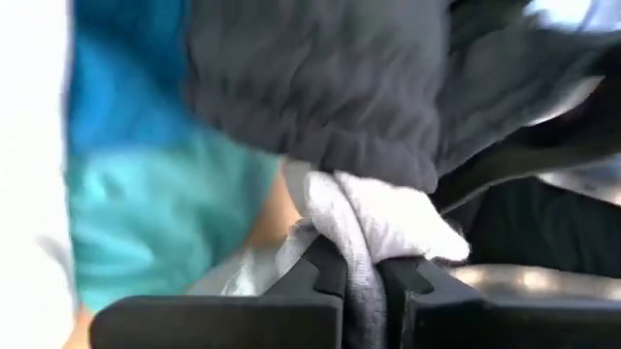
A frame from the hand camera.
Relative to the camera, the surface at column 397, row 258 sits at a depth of 73 millimetres.
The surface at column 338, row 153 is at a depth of 104 millimetres.
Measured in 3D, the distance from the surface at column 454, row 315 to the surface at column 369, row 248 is 40 millimetres.
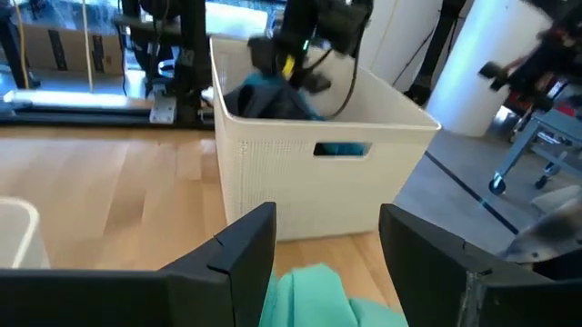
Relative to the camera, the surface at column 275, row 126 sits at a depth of 324 millimetres.
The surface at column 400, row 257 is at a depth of 85 millimetres.
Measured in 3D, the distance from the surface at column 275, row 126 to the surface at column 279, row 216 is 155 millimetres.
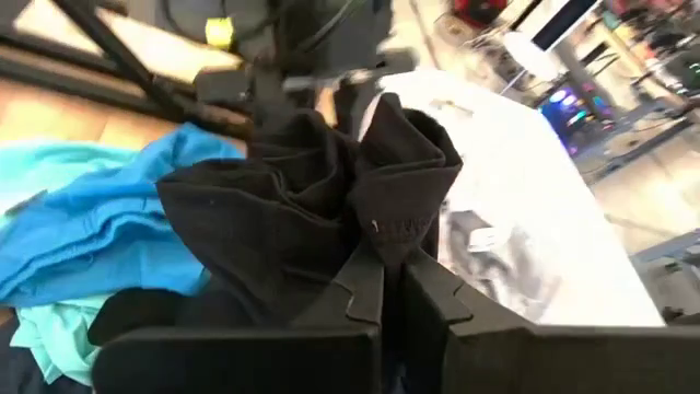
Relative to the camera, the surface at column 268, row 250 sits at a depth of 121 millimetres.
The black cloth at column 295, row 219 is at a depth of 117 millimetres.
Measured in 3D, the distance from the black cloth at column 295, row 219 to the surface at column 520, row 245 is 383 millimetres.
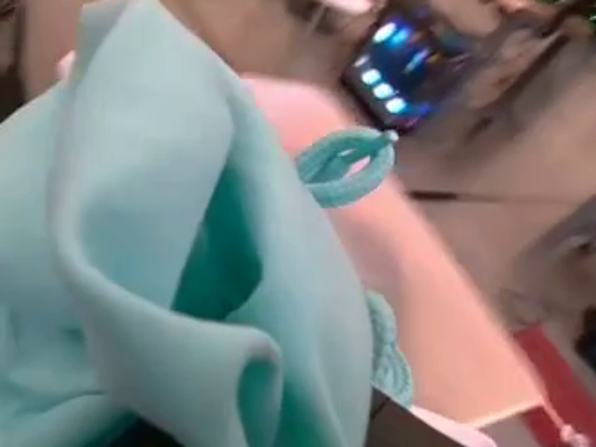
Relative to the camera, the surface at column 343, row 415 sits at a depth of 70 millimetres.
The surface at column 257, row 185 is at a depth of 87 millimetres.
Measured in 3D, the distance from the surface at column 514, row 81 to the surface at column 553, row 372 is 2045 millimetres.
